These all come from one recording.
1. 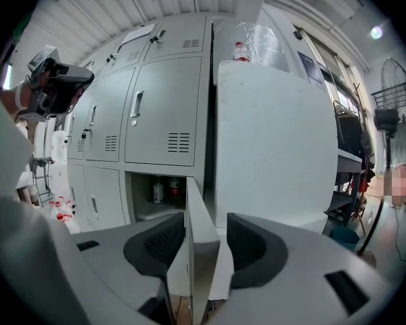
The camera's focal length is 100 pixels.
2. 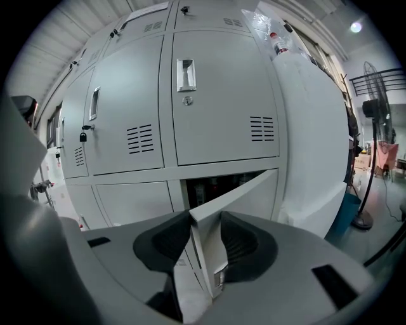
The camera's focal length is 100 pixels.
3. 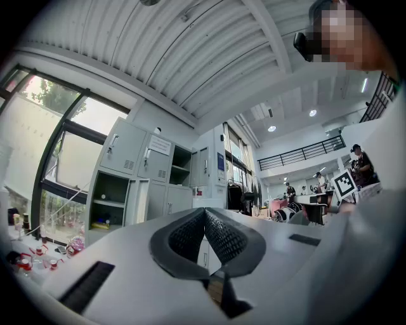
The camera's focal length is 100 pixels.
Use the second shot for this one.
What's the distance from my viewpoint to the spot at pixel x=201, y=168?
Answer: About 21.4 cm
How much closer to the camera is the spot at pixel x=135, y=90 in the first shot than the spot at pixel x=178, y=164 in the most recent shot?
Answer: 108.4 cm
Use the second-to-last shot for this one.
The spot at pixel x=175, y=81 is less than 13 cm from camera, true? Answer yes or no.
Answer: No
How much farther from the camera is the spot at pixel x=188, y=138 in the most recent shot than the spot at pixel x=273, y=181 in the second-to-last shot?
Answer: 166.6 cm
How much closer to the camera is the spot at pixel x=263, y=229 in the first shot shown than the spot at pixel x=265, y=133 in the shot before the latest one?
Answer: 14.9 cm
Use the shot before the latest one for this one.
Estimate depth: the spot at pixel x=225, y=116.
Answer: About 19.8 cm
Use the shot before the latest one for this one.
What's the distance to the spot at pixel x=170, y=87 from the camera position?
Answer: About 17.7 cm
